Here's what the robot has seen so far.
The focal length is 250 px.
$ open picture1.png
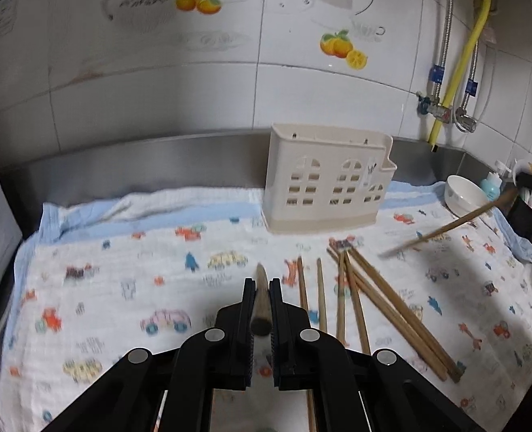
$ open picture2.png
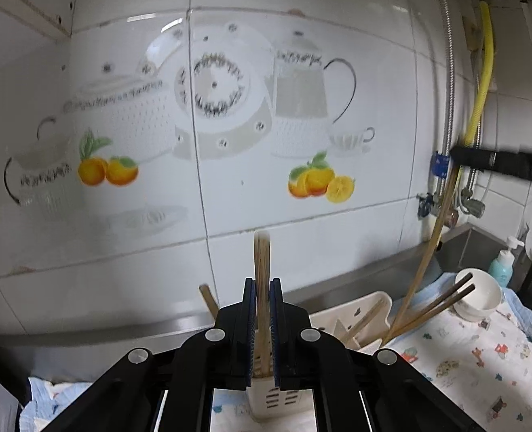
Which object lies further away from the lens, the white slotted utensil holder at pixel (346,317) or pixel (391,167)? pixel (391,167)
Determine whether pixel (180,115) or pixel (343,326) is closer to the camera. pixel (180,115)
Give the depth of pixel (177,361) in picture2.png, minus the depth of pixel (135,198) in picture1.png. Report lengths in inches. -10.9 in
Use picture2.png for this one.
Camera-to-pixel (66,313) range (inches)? 9.2 in
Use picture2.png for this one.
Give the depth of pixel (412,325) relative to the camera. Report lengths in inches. 9.3 in
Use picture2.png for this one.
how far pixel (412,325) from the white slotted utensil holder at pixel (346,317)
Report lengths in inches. 3.4 in
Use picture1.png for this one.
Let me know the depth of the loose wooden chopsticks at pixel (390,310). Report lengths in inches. 10.0 in
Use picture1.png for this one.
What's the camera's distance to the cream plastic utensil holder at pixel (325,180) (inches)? 12.2 in
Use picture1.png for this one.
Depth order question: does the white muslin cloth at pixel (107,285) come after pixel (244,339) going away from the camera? yes
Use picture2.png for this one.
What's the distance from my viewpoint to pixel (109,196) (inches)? 8.5 in
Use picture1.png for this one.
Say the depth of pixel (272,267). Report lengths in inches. 11.9 in
